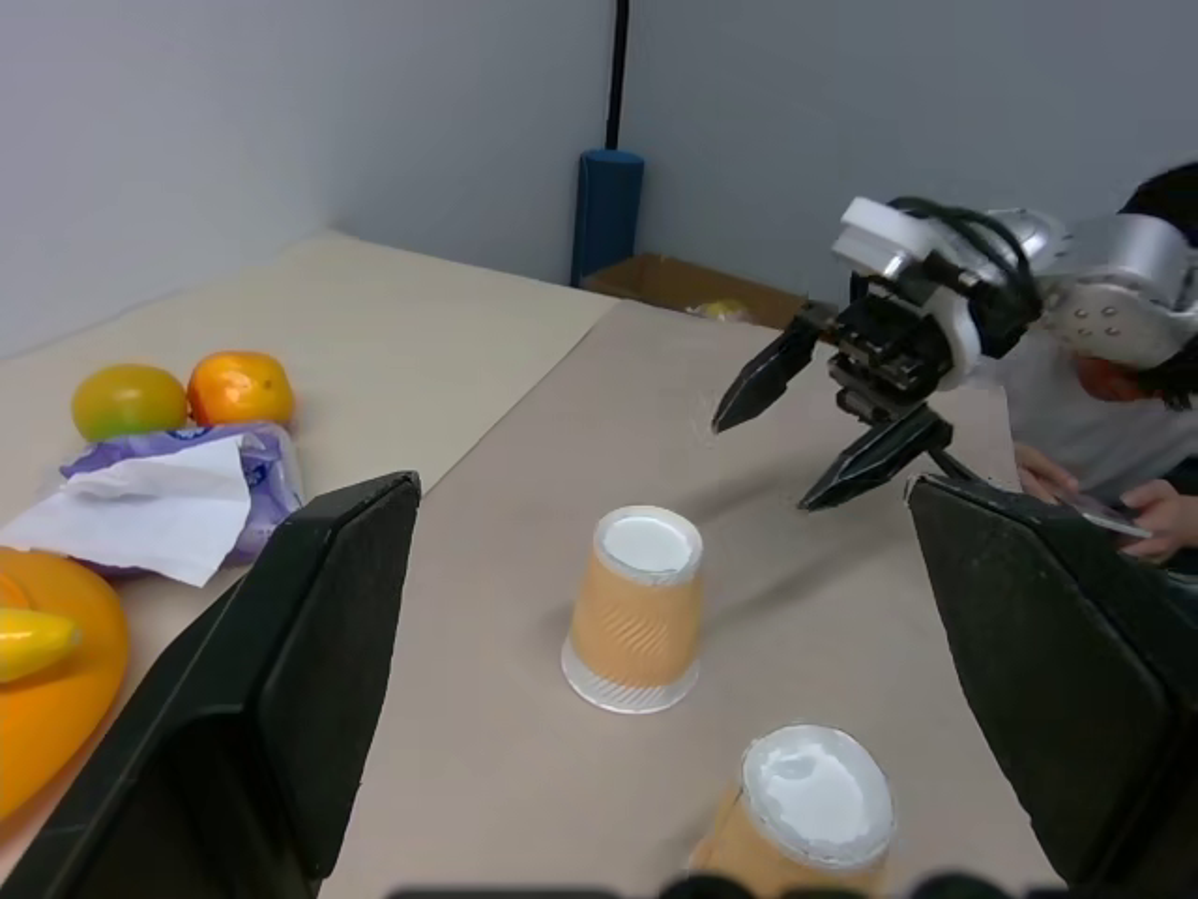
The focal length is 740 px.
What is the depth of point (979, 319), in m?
0.332
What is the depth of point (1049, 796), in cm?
7.2
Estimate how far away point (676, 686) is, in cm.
36.1
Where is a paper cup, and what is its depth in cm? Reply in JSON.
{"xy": [629, 654], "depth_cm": 34.2}
